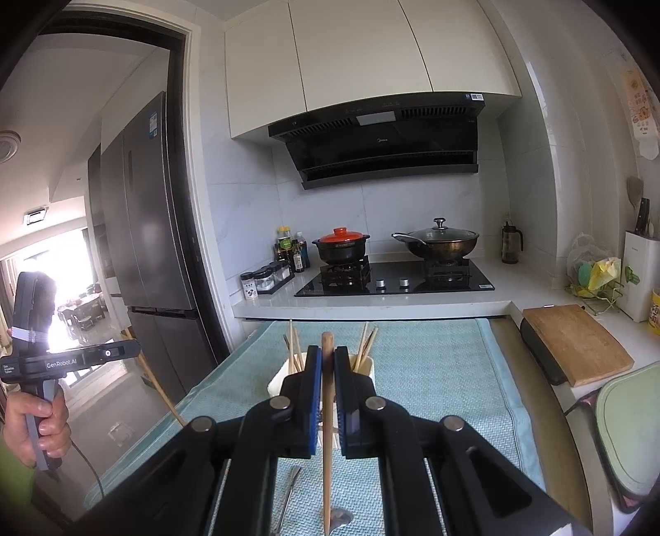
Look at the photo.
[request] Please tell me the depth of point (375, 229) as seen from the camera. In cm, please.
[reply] approximately 127.2 cm
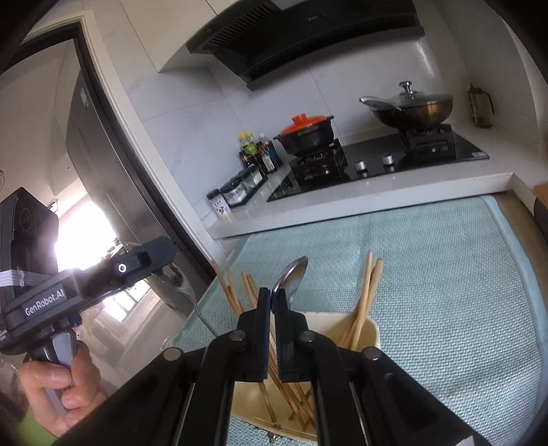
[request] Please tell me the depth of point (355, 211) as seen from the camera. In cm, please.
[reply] approximately 49.8 cm
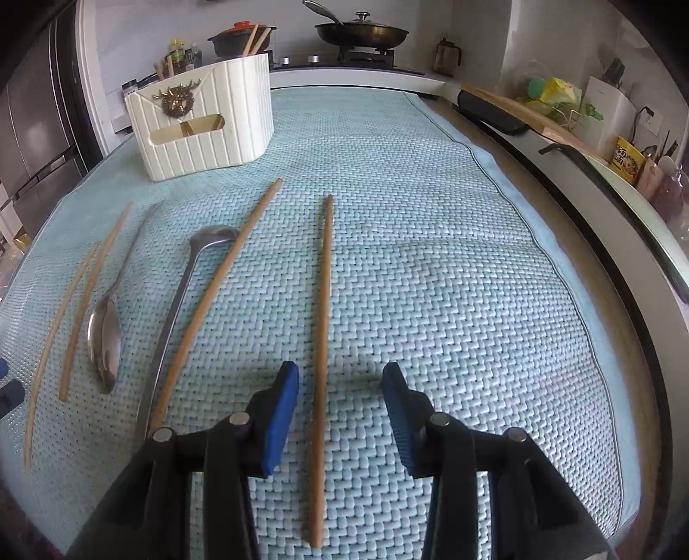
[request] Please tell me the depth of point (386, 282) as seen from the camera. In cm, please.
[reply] approximately 16.1 cm
